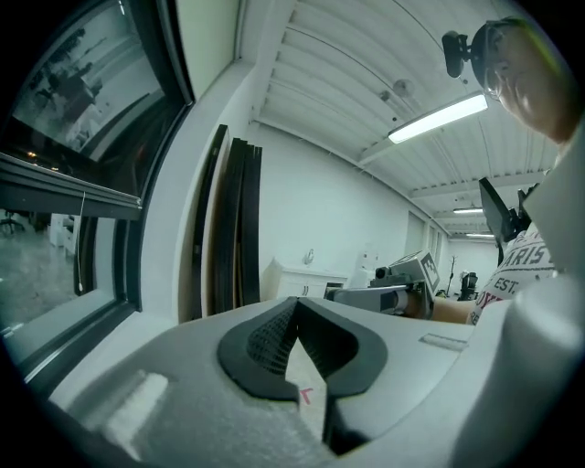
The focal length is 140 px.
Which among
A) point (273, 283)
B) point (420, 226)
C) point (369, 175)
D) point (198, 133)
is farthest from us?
point (420, 226)

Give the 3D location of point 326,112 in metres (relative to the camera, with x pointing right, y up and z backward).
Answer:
(0.456, 1.625, -1.494)

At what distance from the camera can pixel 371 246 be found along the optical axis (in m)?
2.10

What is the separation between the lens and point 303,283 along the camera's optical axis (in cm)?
154.6

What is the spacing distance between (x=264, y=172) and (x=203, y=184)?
1207 millimetres

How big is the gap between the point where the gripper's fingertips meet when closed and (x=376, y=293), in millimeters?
89

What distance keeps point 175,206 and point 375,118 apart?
230.6cm

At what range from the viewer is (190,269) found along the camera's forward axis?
0.75m

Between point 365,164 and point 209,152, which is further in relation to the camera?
point 365,164

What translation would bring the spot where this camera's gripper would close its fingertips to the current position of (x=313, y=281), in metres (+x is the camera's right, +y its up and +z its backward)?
(0.243, -0.532, -1.487)

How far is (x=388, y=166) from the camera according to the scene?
2228 millimetres

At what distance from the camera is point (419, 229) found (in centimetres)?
321.7

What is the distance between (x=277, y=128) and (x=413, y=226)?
13.261 feet

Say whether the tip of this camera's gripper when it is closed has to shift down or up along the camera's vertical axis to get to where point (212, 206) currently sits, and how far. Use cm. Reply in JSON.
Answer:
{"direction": "up", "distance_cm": 23.2}

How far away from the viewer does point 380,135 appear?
1579 mm

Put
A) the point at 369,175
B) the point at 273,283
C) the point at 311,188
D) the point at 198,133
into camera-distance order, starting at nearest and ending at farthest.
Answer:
the point at 198,133
the point at 273,283
the point at 311,188
the point at 369,175

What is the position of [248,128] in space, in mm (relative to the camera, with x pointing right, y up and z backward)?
(-648, 1507, -1662)

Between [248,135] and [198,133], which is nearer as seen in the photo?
[198,133]

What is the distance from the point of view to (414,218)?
10.200 ft

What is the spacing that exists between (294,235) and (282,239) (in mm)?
180

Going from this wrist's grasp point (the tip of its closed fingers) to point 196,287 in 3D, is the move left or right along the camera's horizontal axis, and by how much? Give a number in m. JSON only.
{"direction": "left", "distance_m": 0.623}

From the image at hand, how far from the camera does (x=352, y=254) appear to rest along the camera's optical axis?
2270mm

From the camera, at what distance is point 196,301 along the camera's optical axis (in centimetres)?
73.2

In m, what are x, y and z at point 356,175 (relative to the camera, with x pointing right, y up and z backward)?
(1.176, 1.079, -2.342)

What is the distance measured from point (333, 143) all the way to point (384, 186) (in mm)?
1532

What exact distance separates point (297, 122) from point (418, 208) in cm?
390.9

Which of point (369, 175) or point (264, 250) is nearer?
point (264, 250)
